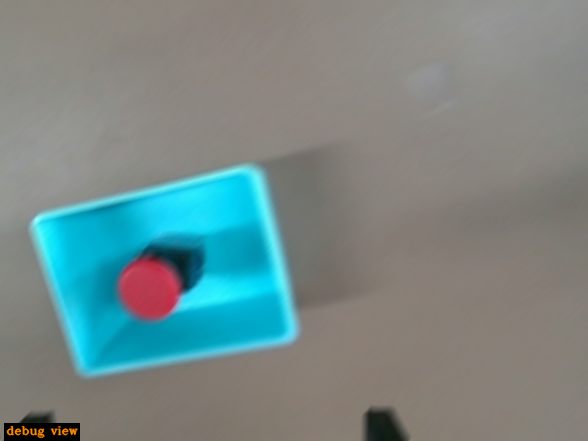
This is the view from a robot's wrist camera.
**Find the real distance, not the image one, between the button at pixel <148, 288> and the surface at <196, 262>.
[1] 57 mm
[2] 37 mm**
1

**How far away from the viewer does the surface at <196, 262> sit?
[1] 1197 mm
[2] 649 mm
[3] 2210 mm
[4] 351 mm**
4

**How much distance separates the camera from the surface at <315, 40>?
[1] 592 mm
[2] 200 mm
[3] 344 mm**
3

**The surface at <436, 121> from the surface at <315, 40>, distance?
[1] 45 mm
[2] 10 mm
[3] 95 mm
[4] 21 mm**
3

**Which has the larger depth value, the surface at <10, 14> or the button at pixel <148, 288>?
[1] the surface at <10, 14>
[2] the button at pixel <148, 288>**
1

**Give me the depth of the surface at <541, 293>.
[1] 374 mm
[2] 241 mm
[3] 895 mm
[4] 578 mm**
1

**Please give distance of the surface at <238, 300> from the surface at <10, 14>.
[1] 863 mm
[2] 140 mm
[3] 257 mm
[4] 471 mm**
3

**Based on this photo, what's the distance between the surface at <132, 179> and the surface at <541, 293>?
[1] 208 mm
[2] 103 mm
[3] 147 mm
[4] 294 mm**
4

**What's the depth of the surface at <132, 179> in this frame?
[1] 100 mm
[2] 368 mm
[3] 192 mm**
2

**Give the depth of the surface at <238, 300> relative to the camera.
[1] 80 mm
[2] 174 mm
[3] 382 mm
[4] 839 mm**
3

